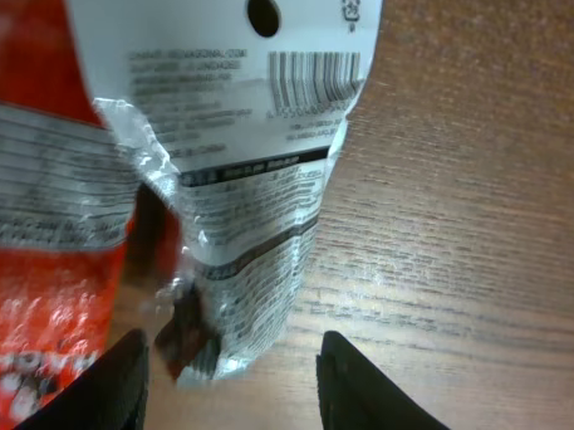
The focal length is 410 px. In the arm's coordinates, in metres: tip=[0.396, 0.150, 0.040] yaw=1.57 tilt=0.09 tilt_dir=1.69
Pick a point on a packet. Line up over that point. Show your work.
Packet: pixel (278, 34)
Where the gripper would land: (229, 345)
Error right in the picture ~ 0.010 m
Error up in the picture ~ 0.068 m
Picture right, in the arm's axes = (cos(yaw), sin(yaw)) = (cos(1.57), sin(1.57)) = (0.001, 1.000)
Picture up, in the arm's axes = (-sin(yaw), cos(yaw)) = (-1.000, 0.001)
Move = error right * picture right + error up * picture up = 0.010 * (0.001, 1.000) + 0.068 * (-1.000, 0.001) = (-0.068, 0.010) m
New position = tip + move = (0.396, 0.150) + (-0.068, 0.010) = (0.328, 0.160) m
Distance to move = sqrt((-0.068)**2 + 0.010**2) = 0.069 m
Lined up before the move (within 0.02 m)? 0.069 >= 0.02, so no
